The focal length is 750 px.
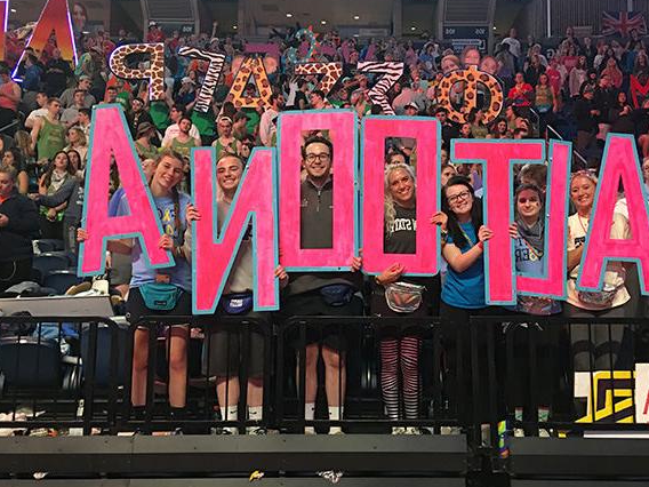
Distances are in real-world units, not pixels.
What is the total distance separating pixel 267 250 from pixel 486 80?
4921 mm

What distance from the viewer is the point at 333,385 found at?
4816 mm

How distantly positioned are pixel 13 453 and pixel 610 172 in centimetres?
431

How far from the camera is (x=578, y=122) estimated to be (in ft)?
42.0

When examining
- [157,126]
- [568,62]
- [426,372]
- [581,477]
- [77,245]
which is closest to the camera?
[581,477]

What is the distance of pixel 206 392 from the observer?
4710 millimetres

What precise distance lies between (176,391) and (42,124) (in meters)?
8.20

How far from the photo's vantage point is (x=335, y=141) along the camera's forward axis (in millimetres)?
5266

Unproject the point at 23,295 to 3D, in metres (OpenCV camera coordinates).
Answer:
(-2.60, 0.45, 6.68)

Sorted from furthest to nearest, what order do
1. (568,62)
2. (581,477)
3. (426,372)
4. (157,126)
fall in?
(568,62) → (157,126) → (426,372) → (581,477)

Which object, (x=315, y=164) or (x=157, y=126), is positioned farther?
(x=157, y=126)

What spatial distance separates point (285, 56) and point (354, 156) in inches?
559

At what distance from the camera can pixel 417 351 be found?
191 inches

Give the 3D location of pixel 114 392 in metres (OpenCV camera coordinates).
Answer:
(-1.31, 0.93, 4.79)

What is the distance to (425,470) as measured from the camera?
4469 millimetres

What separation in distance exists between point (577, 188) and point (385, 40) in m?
16.9

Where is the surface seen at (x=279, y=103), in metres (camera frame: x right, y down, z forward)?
(-0.69, -2.17, 11.75)

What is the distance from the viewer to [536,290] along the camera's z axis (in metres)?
5.07

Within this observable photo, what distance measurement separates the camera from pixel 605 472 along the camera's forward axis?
4.39 m

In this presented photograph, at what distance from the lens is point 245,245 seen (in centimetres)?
524

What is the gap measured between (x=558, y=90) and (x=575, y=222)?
10.0 m

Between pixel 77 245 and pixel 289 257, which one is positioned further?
pixel 77 245

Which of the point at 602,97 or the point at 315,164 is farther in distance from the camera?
the point at 602,97
